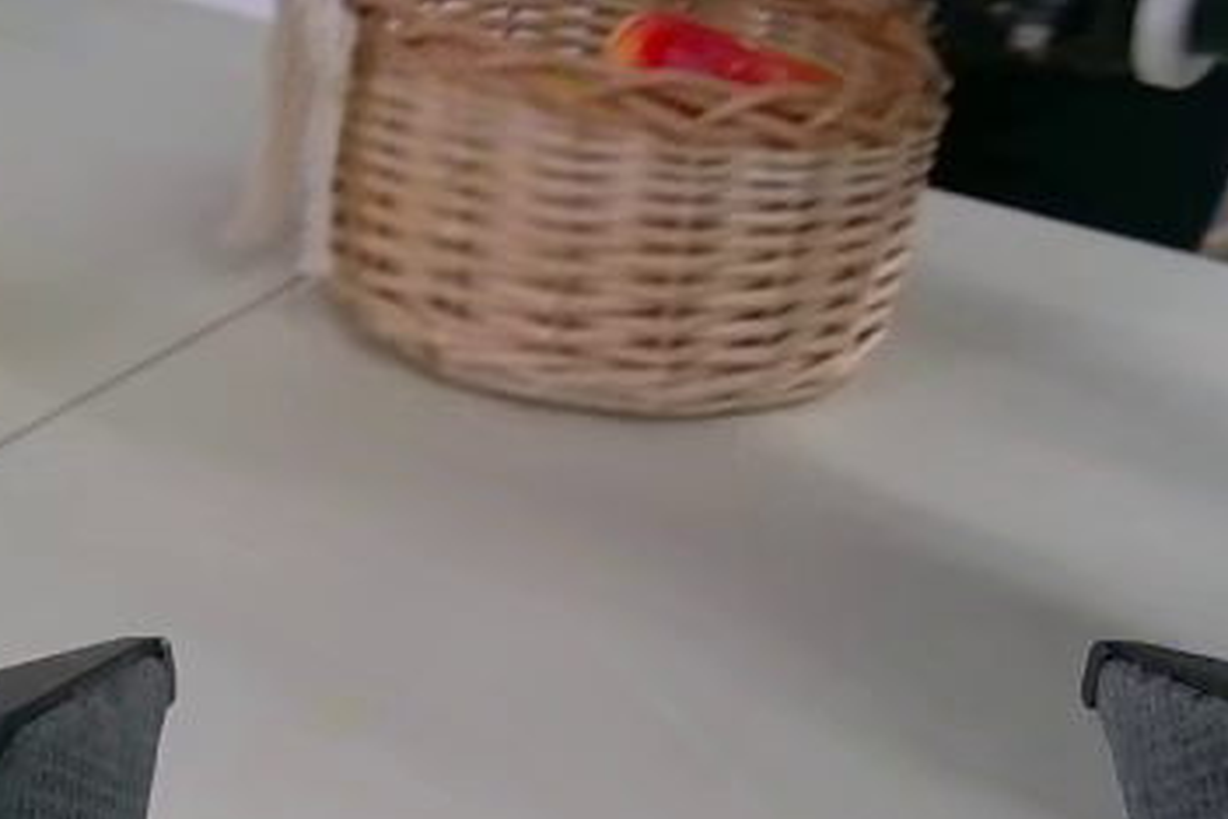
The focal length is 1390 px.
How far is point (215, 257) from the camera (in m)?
0.484
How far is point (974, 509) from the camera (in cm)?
39.9
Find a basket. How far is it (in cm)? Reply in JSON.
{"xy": [627, 162], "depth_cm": 37.8}
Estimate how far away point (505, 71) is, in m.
0.376
